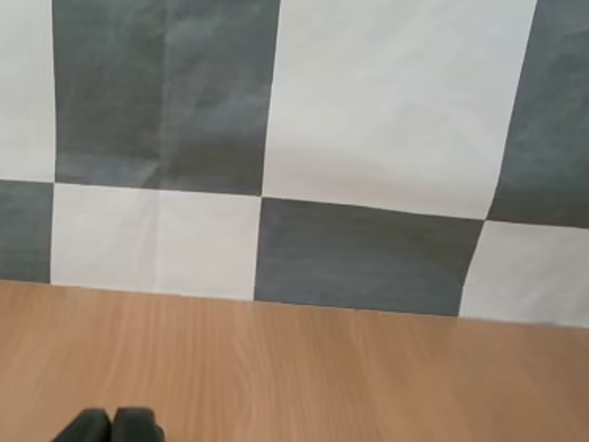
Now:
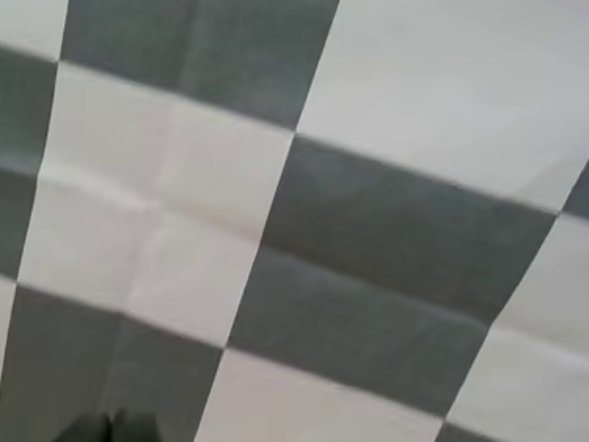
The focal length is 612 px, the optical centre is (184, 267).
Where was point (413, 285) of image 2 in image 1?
out of view
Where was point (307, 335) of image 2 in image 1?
out of view
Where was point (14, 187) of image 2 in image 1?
out of view
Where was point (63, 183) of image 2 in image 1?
out of view
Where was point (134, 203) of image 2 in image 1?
out of view
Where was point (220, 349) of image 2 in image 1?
out of view
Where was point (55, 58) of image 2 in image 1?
out of view
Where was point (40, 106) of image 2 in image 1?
out of view
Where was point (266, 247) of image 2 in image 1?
out of view
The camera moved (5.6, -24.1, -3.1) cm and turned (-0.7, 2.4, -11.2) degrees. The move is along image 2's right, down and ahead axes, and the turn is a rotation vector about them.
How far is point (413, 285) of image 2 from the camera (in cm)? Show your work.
In image 1: out of view, so can't triangulate
Estimated depth ≈ 38.2 cm
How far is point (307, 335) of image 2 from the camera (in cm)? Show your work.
In image 1: out of view, so can't triangulate
Estimated depth ≈ 41.1 cm
